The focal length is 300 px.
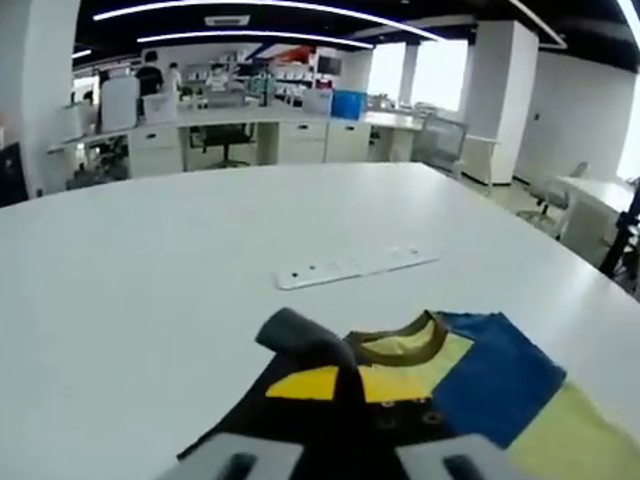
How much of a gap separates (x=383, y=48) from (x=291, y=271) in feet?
25.32

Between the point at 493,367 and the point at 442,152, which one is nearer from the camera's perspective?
the point at 493,367

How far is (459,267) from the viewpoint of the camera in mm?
499

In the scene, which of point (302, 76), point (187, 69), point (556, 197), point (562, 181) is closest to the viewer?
point (562, 181)

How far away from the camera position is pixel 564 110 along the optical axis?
3.24 meters

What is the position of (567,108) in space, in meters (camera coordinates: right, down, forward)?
(3.945, -2.187, 3.186)

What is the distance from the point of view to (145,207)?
0.63 meters

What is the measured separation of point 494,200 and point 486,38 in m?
2.61

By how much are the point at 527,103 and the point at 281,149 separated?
395.3cm

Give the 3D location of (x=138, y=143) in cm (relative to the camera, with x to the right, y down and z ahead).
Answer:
(-133.1, -69.4, 178.1)

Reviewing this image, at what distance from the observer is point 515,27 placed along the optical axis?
271.8cm

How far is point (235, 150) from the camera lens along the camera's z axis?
12.397 ft

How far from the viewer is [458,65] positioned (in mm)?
4667

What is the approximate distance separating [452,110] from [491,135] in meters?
1.67

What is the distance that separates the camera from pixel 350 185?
83.0 centimetres

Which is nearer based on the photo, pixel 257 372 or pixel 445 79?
pixel 257 372

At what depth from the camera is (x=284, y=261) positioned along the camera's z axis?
481 mm

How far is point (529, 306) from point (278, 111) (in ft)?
9.26

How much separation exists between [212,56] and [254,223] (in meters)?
6.79

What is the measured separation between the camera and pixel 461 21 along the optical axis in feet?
12.13

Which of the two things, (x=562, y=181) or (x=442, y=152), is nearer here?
(x=562, y=181)

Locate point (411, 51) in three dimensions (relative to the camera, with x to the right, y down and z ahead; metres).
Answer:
(2.026, -4.394, 5.620)

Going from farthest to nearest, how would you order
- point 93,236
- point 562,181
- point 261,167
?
1. point 562,181
2. point 261,167
3. point 93,236
